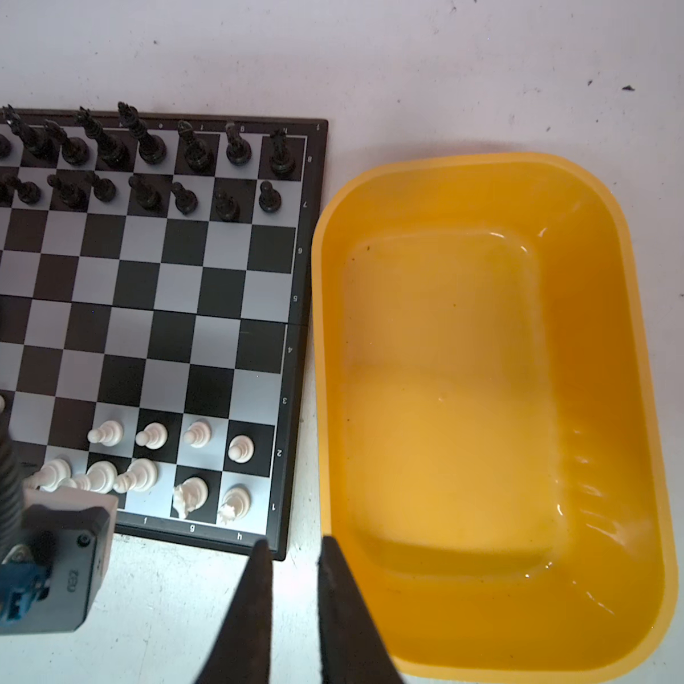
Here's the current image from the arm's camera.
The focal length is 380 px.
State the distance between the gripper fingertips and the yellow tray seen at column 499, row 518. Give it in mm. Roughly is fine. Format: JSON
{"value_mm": 209}
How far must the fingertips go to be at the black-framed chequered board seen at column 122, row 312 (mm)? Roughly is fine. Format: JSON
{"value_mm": 227}
